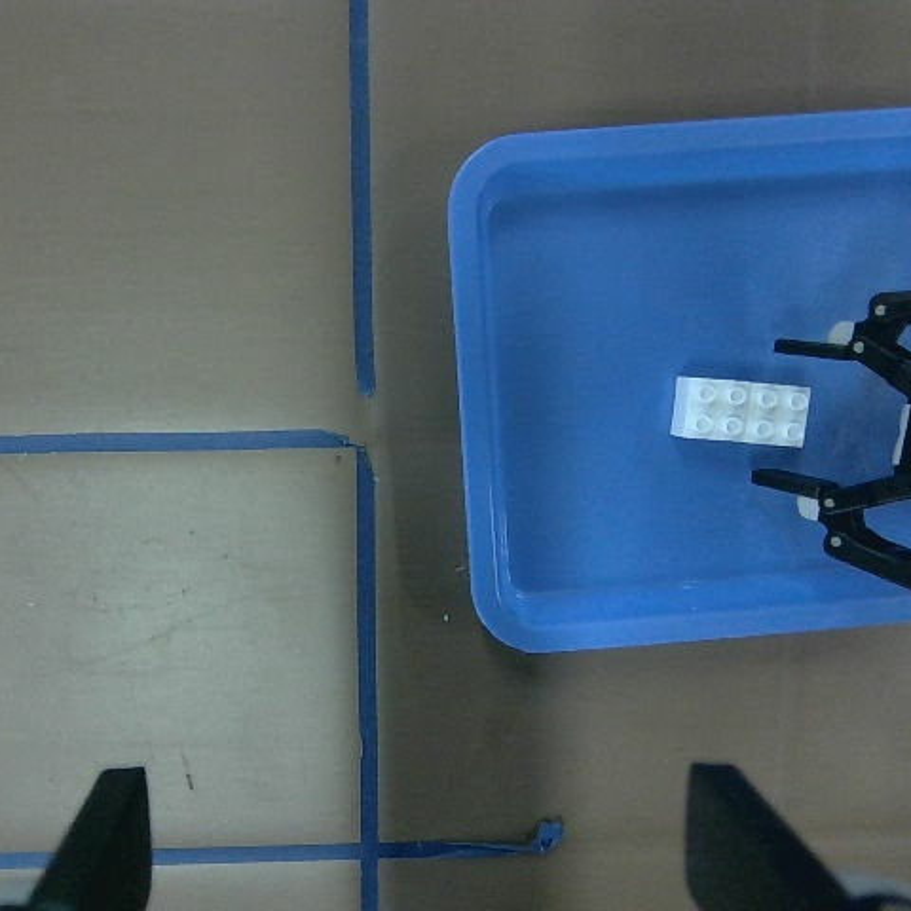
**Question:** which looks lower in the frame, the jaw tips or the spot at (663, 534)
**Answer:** The jaw tips are lower in the frame.

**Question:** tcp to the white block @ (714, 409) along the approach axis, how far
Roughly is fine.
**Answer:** About 12 inches along the axis.

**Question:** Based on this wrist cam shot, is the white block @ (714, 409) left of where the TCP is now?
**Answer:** No

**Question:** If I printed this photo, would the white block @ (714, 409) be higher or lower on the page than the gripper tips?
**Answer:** The white block @ (714, 409) is higher in the photo.

